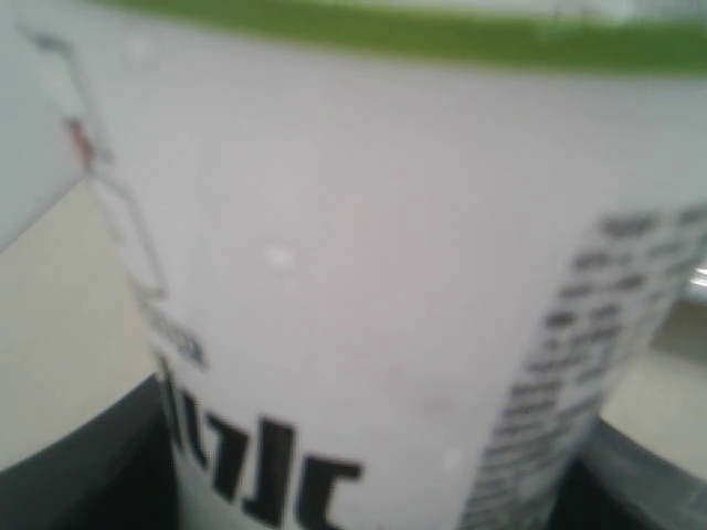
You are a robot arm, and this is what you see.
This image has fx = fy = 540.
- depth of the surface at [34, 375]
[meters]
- 0.234 meters
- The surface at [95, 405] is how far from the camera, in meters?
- 0.212 meters
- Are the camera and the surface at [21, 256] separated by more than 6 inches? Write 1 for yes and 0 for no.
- 1
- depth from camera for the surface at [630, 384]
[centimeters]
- 15.7 centimeters
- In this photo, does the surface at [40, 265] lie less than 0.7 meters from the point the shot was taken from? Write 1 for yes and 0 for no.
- 1
